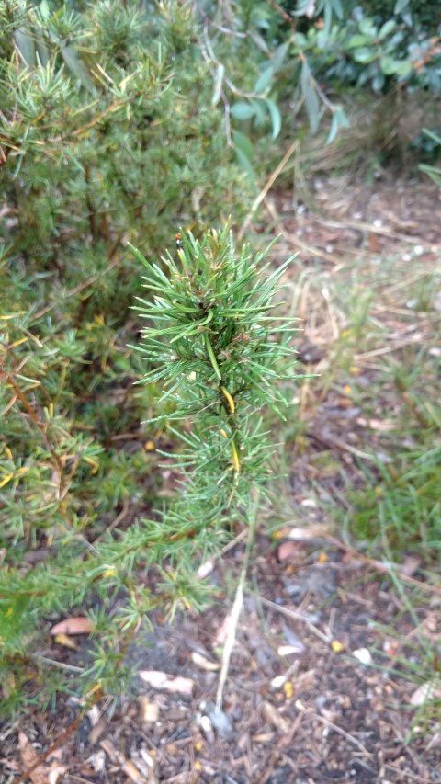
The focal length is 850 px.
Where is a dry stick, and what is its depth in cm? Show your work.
Pixel: (234, 617)
Edges: (216, 710), (254, 516)
Size in pixels = sqrt((254 - 216)^2 + (710 - 516)^2) = 198 px
Actual size ≈ 17.0 cm
Depth = focal length * actual size / size in pixels = 850 * 17.0 / 198 = 73.0 cm
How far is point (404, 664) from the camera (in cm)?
72.1
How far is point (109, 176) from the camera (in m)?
0.659
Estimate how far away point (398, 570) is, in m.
0.777
